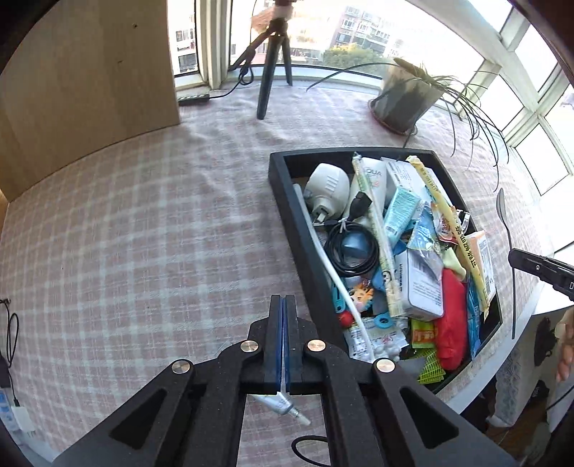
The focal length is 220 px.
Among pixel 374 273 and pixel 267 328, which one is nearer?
pixel 267 328

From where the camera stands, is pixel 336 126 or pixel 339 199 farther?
pixel 336 126

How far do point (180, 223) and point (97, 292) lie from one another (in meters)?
0.143

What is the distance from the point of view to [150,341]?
0.622ft

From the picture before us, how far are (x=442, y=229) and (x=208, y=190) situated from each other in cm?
31.0

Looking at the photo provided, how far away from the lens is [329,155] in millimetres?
280

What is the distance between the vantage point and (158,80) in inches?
9.27

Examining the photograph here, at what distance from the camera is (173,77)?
241 millimetres

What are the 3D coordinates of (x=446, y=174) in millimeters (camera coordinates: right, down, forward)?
(299, -122, 314)

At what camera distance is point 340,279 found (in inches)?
8.77

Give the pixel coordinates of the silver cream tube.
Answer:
(280,399)

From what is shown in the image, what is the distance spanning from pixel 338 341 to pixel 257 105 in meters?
0.371

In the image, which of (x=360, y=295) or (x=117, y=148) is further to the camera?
(x=117, y=148)

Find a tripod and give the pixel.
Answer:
[269, 72]

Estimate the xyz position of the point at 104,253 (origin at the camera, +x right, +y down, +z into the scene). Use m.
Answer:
(-0.226, 0.016, 0.216)

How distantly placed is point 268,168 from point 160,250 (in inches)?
6.75

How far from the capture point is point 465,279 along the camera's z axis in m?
0.218

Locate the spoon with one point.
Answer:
(502, 212)

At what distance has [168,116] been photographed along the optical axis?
29.5 centimetres

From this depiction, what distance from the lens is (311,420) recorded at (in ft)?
0.606

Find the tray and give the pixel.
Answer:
[287, 201]
